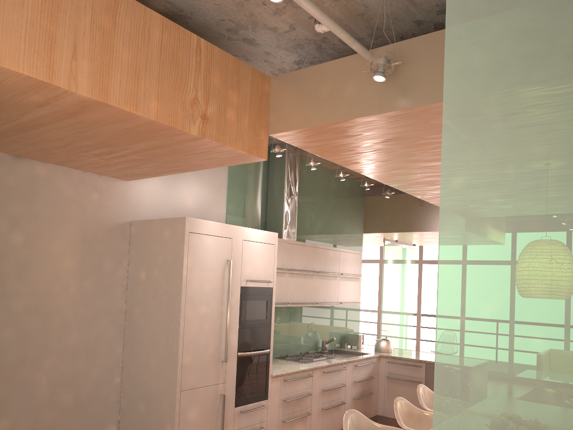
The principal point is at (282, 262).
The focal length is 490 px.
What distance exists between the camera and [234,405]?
438 cm

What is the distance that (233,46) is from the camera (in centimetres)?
340

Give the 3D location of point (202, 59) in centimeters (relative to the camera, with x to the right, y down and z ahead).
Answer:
(-47, -119, 289)

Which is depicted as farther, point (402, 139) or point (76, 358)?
point (76, 358)

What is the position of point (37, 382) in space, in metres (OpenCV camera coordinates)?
(-1.85, 0.90, 3.72)

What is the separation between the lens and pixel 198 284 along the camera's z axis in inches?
159

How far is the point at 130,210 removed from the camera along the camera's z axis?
4347mm

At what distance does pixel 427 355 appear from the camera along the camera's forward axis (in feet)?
22.1

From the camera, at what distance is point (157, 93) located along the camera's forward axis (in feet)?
8.65

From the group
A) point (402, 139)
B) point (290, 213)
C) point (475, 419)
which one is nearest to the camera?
point (475, 419)

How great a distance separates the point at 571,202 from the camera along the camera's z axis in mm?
1323

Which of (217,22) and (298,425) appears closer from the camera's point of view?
(217,22)

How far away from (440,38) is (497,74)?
4.58ft

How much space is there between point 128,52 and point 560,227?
2146mm

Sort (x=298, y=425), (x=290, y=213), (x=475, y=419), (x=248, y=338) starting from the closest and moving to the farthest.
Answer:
(x=475, y=419), (x=248, y=338), (x=298, y=425), (x=290, y=213)

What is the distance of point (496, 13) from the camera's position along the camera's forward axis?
1472 millimetres

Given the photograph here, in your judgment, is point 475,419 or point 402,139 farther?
point 402,139

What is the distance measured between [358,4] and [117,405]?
3.59m

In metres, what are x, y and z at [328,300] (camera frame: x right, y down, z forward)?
(0.57, 0.48, 6.19)

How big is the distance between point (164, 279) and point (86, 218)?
80cm

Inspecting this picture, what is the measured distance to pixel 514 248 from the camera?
55.2 inches

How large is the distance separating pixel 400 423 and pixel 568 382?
2.78 meters

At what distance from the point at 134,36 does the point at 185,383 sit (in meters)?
2.54
